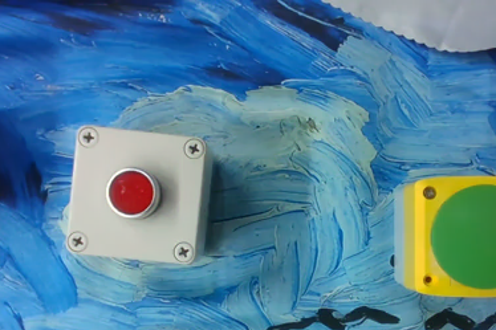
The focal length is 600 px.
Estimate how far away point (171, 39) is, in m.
0.421
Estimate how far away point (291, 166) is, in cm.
42.4
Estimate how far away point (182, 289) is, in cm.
42.1
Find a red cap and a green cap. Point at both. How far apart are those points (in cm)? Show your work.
Red cap: pixel (138, 195), depth ≈ 32.9 cm
Green cap: pixel (480, 235), depth ≈ 34.2 cm
Difference in the image plane ≈ 19.3 cm
Depth difference = 34.2 − 32.9 = 1.3 cm
Straight-line distance = √(difference in the image plane² + depth difference²) = √(19.3² + 1.3²) = 19.3 cm
